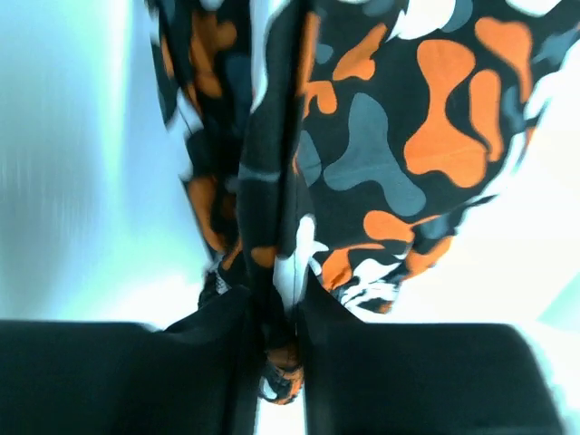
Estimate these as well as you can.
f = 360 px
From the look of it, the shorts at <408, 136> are 0.204m from the camera.
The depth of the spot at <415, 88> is 0.195m.
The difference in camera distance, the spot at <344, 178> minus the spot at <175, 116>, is 0.034m.
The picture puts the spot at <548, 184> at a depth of 0.358m.
